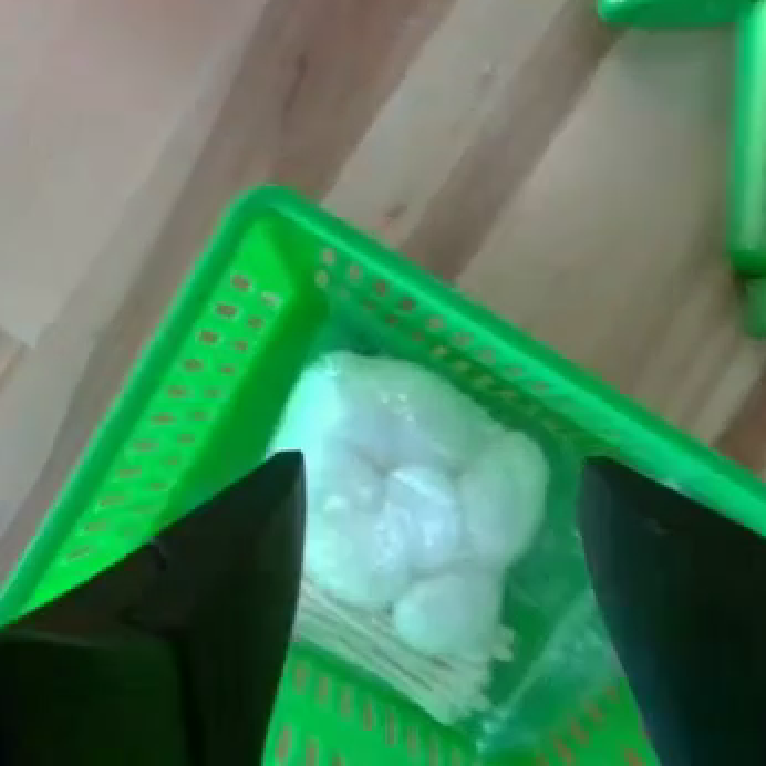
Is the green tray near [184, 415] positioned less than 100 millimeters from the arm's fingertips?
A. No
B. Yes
B
